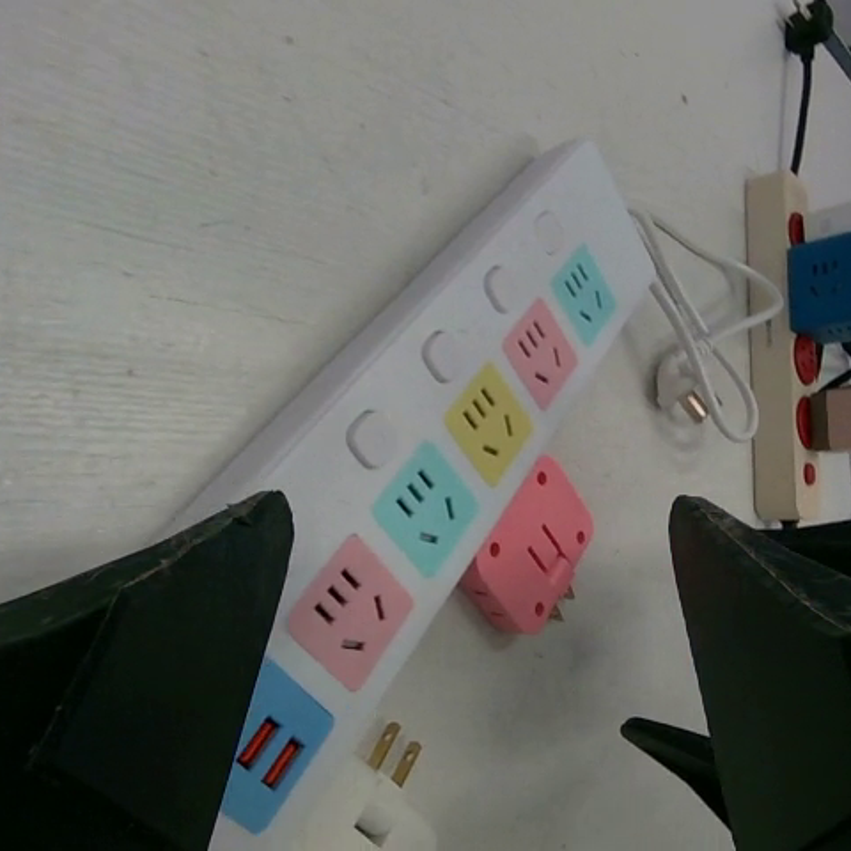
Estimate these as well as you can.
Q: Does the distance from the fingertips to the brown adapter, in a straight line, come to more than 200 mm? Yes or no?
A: yes
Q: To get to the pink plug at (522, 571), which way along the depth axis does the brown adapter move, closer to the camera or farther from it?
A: closer
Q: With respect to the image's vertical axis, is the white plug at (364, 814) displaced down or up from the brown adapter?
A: down
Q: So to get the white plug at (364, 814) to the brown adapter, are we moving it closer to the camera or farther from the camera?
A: farther
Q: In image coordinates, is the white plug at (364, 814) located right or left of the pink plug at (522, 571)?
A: left
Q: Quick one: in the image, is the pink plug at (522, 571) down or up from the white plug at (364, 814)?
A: up
